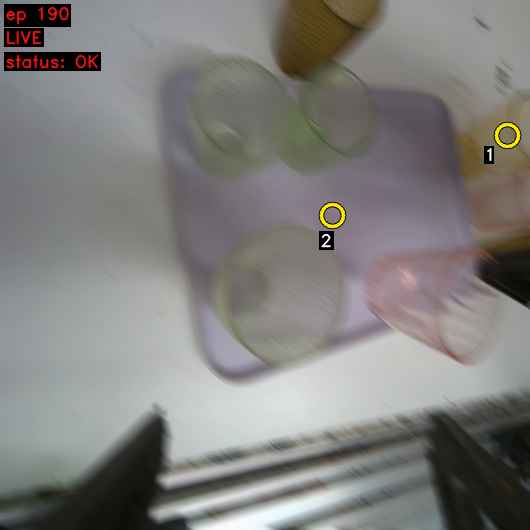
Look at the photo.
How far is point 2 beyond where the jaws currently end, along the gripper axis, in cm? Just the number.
25.6
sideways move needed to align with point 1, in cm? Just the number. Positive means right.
25.7
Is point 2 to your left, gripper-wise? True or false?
False.
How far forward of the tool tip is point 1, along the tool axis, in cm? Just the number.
31.7
